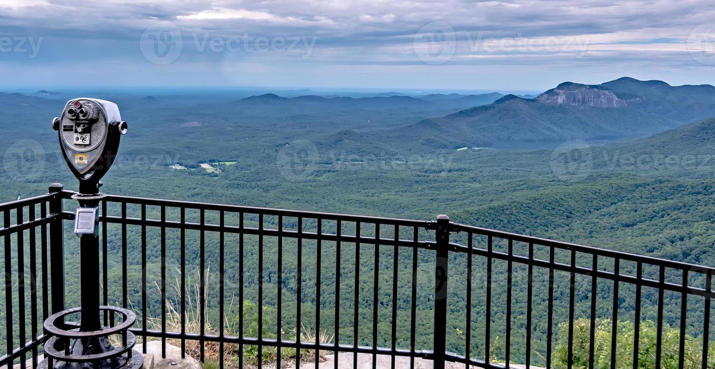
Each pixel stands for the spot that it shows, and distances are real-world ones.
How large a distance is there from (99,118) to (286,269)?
95.0 feet

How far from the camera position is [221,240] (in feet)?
15.4

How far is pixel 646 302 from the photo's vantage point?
31.6 metres

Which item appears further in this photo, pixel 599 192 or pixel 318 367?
pixel 599 192

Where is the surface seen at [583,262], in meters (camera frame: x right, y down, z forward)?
(11.45, 3.98, 33.04)

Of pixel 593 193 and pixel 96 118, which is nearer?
pixel 96 118

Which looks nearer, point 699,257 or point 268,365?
point 268,365

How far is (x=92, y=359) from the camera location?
12.6 feet

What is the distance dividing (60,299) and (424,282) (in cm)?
3069

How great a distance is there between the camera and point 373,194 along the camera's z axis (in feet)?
219

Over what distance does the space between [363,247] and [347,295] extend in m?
10.4

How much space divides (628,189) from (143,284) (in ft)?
200

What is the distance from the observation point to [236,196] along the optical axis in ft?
200

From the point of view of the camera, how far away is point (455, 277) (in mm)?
30118

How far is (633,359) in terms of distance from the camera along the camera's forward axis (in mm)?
4503

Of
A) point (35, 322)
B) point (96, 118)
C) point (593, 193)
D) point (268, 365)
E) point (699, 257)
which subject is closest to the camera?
point (96, 118)

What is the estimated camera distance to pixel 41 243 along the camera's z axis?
180 inches

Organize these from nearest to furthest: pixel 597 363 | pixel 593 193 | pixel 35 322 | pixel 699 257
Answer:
pixel 35 322
pixel 597 363
pixel 699 257
pixel 593 193

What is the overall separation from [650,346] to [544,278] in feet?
84.5

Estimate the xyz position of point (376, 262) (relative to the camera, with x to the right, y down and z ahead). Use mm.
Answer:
(127, 540, 4363)

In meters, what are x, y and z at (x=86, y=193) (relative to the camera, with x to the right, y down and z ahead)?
(-1.76, 0.06, 3.95)

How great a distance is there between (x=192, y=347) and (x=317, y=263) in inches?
67.5

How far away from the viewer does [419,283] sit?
3059 centimetres
